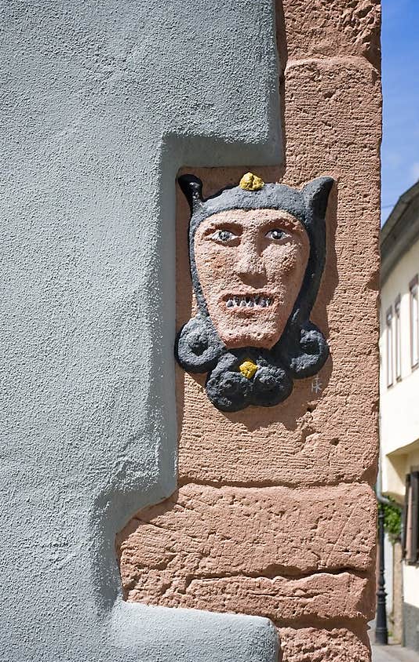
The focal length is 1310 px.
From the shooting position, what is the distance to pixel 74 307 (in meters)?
2.51

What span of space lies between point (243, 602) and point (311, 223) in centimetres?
75

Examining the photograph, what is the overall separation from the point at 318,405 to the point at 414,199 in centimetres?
1702

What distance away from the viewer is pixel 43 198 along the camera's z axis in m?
2.55

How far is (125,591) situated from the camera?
97.9 inches

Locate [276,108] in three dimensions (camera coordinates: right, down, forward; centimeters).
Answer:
(13, -45, 261)

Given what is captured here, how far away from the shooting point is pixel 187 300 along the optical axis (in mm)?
2597

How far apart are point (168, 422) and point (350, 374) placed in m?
0.37

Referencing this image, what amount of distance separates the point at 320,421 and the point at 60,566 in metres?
0.57

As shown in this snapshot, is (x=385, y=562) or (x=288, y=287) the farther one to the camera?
(x=385, y=562)

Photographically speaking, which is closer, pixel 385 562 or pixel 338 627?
pixel 338 627

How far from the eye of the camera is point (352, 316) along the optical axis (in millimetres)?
2587

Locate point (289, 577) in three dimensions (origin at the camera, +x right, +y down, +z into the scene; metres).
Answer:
(0.15, 0.47, 2.50)

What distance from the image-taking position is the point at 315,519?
251 cm

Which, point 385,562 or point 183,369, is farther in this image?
point 385,562

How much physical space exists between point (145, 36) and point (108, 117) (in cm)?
18

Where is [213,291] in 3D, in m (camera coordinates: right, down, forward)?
(0.01, -0.08, 2.58)

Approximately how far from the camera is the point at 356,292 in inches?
102

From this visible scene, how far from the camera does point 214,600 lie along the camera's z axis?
97.8 inches

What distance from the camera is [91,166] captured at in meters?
2.55

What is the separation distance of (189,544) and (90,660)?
0.28 meters
